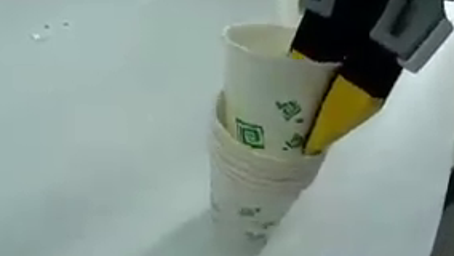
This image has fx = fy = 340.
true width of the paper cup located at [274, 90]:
6 centimetres
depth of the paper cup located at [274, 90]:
17 centimetres
